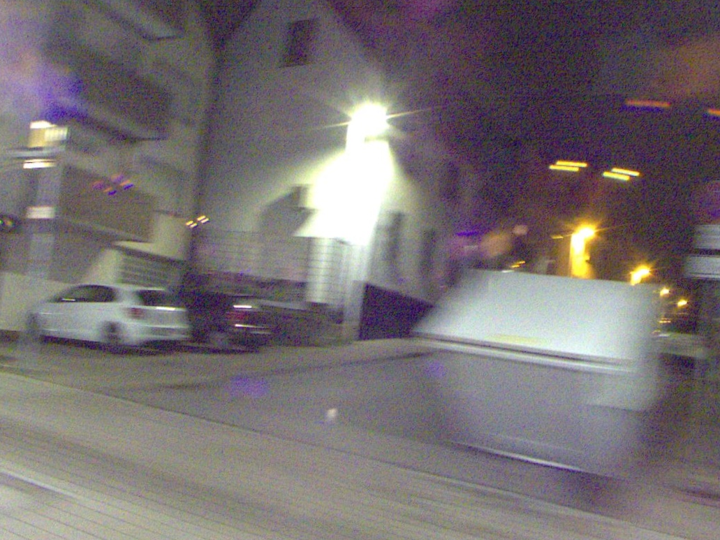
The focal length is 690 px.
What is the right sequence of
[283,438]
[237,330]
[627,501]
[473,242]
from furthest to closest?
1. [473,242]
2. [237,330]
3. [283,438]
4. [627,501]

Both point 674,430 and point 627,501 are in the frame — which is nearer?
point 627,501

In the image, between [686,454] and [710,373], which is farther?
[710,373]

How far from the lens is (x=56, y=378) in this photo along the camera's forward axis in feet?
33.7

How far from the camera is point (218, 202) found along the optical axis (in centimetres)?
2304

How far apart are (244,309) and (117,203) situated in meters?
4.32

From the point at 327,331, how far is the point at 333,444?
11014 mm

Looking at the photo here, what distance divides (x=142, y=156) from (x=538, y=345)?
1589cm

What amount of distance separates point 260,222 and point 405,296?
522 centimetres

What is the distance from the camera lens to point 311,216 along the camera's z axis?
69.5ft

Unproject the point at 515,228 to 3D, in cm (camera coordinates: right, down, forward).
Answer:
(637, -162, 2896)

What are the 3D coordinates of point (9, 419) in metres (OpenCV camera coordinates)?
(-3.74, 1.53, 7.09)

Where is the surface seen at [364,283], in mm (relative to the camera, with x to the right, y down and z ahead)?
(105, 395, 20139)

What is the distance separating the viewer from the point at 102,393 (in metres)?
9.48

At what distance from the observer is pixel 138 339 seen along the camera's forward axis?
45.4 ft

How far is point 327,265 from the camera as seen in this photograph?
67.6ft

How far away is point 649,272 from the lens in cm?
8128

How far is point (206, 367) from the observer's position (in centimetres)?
1309

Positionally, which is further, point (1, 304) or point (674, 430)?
point (1, 304)

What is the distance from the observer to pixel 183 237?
847 inches

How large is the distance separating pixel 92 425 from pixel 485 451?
4461 mm

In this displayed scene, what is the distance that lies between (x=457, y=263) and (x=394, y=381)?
1348cm

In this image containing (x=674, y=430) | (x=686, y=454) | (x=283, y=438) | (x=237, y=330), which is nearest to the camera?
(x=283, y=438)
